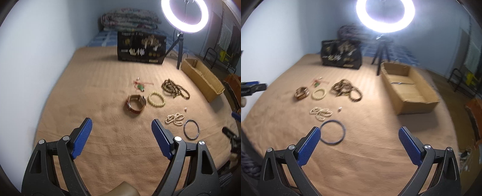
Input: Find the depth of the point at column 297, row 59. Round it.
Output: 55 cm
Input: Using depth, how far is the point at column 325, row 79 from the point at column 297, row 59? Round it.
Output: 44 cm
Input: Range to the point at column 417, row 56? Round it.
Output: 135 cm
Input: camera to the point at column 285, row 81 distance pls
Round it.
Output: 38 cm
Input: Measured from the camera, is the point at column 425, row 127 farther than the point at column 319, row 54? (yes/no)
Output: No
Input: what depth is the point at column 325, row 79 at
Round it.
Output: 39 cm
